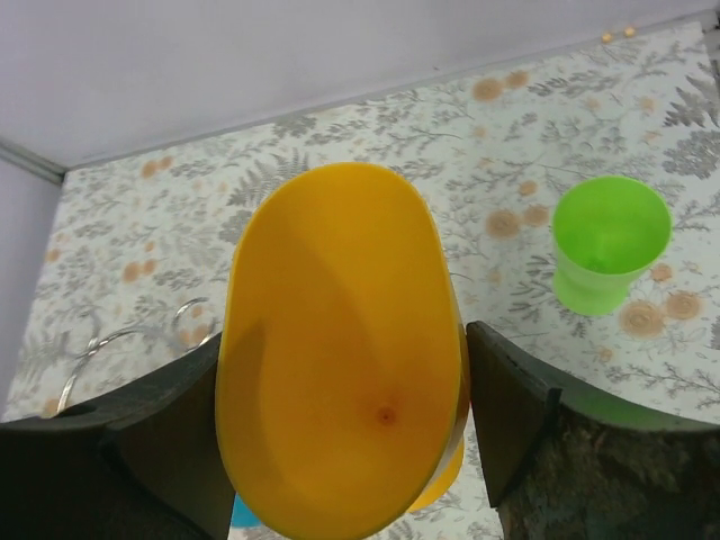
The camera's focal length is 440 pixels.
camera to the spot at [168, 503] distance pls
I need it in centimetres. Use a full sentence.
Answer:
The spot at [168, 503] has a depth from the camera of 7.9 centimetres.
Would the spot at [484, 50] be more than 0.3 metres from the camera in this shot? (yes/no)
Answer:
Yes
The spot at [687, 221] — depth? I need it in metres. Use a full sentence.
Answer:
The spot at [687, 221] lies at roughly 0.467 metres from the camera.
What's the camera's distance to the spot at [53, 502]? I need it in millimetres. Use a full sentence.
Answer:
The spot at [53, 502] sits 55 millimetres from the camera.
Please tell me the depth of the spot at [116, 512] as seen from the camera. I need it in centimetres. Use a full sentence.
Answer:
The depth of the spot at [116, 512] is 6.6 centimetres.
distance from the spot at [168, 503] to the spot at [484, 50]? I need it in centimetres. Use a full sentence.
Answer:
The spot at [484, 50] lies at a distance from the spot at [168, 503] of about 66.7 centimetres.
